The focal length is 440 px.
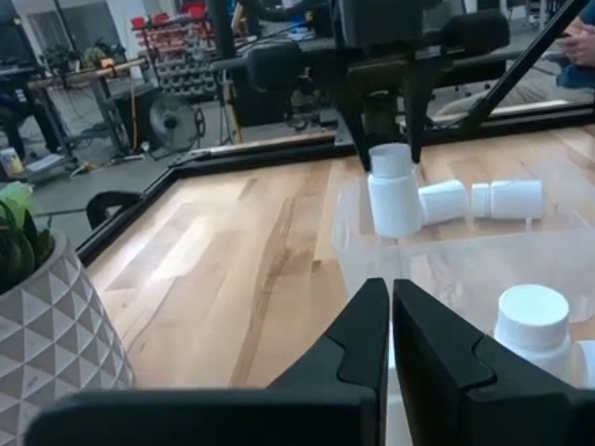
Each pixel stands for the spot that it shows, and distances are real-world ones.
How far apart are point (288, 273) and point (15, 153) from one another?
4.018 m

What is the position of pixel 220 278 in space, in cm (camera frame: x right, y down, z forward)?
(-6.9, 5.1, 41.5)

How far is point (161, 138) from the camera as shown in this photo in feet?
11.742

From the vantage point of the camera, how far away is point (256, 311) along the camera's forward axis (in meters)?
0.356

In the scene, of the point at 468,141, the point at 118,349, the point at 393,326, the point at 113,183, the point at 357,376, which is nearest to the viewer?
the point at 357,376

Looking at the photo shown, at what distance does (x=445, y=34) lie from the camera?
0.294 metres

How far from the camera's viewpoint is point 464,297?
308 mm

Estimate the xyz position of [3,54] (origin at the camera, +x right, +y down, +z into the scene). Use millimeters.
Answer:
(-2220, -1281, 3599)

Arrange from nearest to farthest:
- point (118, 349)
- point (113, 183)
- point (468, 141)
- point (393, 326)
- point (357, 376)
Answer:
point (357, 376) → point (393, 326) → point (118, 349) → point (468, 141) → point (113, 183)

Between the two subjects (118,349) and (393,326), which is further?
(118,349)

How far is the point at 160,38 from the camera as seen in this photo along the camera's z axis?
3477 millimetres

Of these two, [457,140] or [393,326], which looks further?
[457,140]

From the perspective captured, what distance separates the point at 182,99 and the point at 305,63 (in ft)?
11.435

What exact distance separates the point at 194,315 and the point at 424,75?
0.259m

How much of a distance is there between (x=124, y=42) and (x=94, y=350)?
13.419 feet

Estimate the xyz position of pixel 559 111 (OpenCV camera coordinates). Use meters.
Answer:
(0.449, -0.191, 0.703)

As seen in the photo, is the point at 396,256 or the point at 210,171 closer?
the point at 396,256

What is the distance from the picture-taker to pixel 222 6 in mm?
981

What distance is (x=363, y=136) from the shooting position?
0.339 metres

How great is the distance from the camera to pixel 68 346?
0.261 metres

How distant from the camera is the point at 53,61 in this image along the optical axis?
12.124 ft

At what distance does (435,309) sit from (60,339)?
0.238 m

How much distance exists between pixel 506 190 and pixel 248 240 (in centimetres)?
26.6
